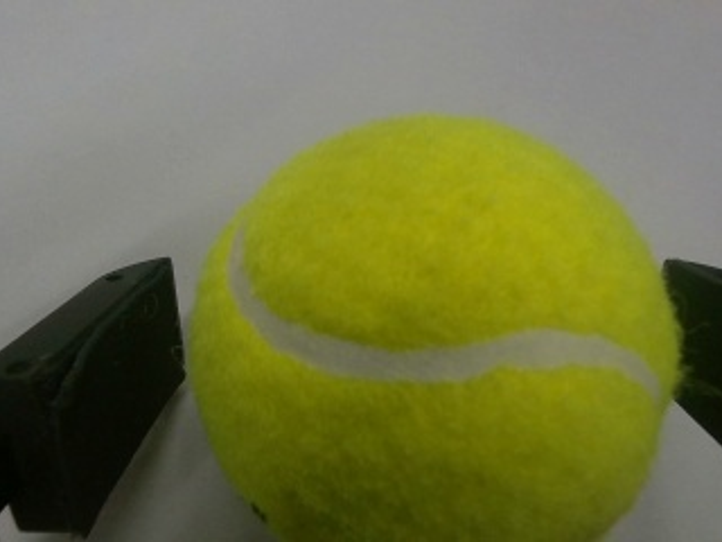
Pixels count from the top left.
1. What's the range from the camera to pixel (143, 446) in cm? Leave out the unit.
9
2. Pixel (707, 238) is it farther from camera than pixel (673, 473)?
Yes.
3. depth of pixel (328, 68)
(in cm) Leave out the unit.
15
4. what is distance of pixel (147, 382) to the camera
(in cm) Leave out the unit.
8
5. dist pixel (147, 382) to pixel (707, 238) in cm? Leave out the unit.
16
6. Estimate the distance between the camera and pixel (118, 506). (in cm) Leave out the unit.
9
7. What is the true 3D distance from pixel (143, 446) to pixel (118, 506) in cm? Leave out the unit.
1
